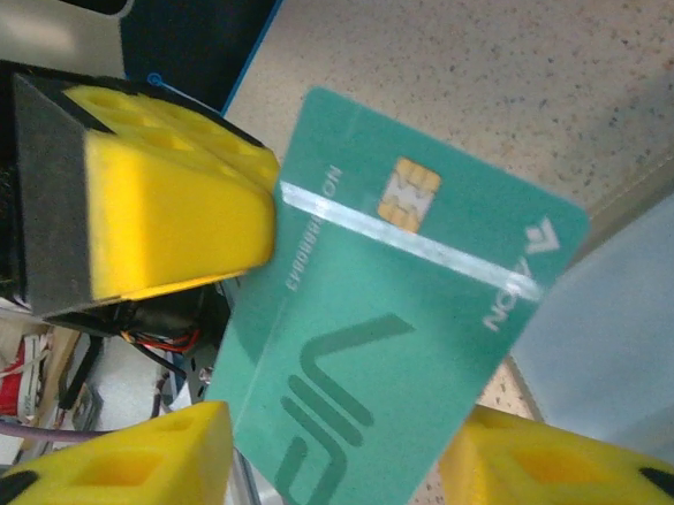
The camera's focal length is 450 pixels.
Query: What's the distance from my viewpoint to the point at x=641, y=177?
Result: 15.8 cm.
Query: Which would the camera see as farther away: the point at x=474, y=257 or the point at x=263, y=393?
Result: The point at x=263, y=393.
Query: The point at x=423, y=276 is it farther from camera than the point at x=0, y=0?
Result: No.
